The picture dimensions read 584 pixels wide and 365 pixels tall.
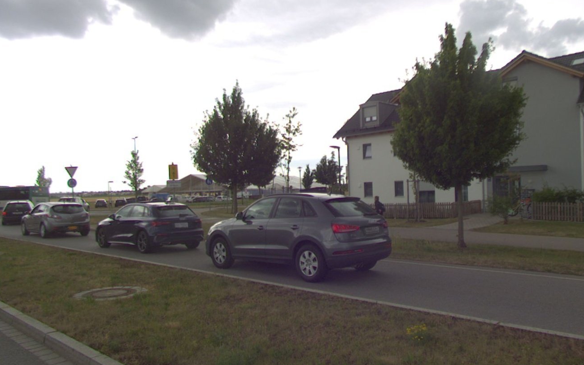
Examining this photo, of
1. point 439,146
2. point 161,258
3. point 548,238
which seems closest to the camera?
point 161,258

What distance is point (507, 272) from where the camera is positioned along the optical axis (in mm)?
8126

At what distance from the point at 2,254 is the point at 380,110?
26.3m

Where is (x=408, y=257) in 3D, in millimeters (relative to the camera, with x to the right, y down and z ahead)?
(2799, 1742, 10562)

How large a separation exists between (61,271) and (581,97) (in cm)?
2583

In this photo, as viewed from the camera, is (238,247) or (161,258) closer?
(238,247)

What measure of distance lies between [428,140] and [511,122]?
3.27 m

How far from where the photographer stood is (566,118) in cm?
2438

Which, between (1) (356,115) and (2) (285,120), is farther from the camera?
(1) (356,115)

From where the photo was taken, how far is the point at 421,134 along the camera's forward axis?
45.1 ft

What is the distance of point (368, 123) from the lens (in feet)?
112

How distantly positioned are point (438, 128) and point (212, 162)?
38.8 feet

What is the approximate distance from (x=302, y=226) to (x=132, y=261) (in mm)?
4680

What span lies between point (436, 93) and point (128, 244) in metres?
10.0

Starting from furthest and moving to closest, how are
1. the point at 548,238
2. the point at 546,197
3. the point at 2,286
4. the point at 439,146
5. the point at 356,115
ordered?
1. the point at 356,115
2. the point at 546,197
3. the point at 548,238
4. the point at 439,146
5. the point at 2,286

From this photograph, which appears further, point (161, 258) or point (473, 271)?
point (161, 258)

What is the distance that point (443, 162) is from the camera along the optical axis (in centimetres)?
1310

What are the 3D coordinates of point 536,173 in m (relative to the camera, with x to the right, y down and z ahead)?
(14.25, -0.50, 25.51)

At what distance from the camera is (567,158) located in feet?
79.9

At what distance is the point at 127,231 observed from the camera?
13.2 metres

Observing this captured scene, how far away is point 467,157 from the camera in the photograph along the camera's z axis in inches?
499

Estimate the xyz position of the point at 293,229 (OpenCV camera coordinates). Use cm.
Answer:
(4, 82, 809)

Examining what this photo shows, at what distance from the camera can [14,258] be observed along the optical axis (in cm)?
1135
